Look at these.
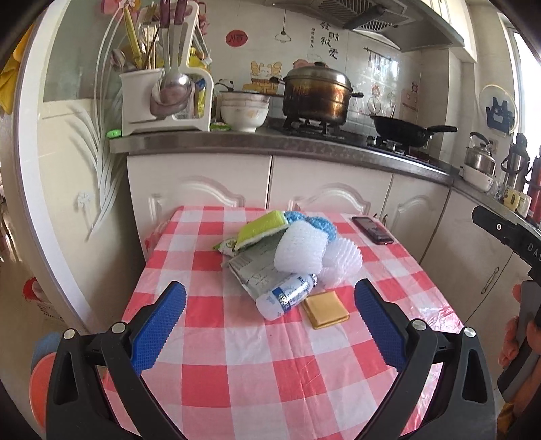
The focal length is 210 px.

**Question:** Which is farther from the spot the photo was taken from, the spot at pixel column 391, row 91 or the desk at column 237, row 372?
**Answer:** Between the spot at pixel column 391, row 91 and the desk at column 237, row 372, the greater distance from the camera belongs to the spot at pixel column 391, row 91.

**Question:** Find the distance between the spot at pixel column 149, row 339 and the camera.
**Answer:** The distance from the camera to the spot at pixel column 149, row 339 is 6.8 cm.

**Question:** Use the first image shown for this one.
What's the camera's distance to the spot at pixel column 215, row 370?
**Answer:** The spot at pixel column 215, row 370 sits 19.6 cm from the camera.

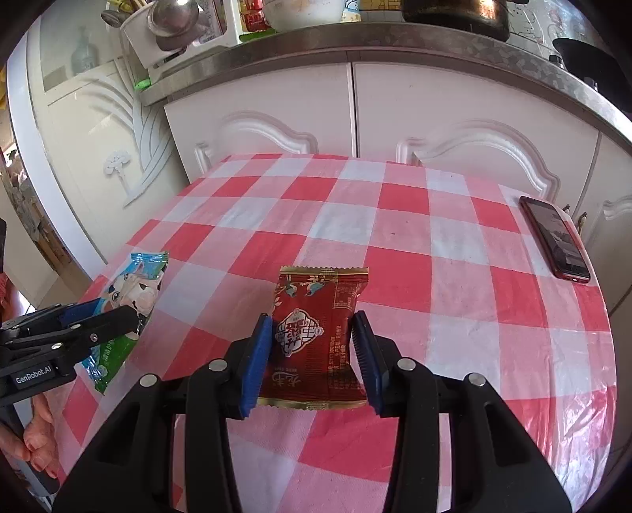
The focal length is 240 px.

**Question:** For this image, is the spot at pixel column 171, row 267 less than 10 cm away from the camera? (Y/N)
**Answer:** N

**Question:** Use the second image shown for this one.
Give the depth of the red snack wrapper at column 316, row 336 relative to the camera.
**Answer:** The camera's distance to the red snack wrapper at column 316, row 336 comes out to 10.4 cm.

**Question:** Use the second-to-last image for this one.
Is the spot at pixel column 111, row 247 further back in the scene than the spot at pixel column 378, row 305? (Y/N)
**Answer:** Y

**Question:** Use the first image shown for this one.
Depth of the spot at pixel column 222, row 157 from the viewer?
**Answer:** The distance between the lens and the spot at pixel column 222, row 157 is 50.1 cm.

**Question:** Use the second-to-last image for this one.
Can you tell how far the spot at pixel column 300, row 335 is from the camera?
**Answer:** By my estimate, the spot at pixel column 300, row 335 is 25.4 cm from the camera.

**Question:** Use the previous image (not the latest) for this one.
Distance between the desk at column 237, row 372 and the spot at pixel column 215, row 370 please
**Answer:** Taking depth into account, the desk at column 237, row 372 and the spot at pixel column 215, row 370 are 2.6 cm apart.

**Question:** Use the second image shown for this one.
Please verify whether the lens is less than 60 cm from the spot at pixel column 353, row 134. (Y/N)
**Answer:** Y

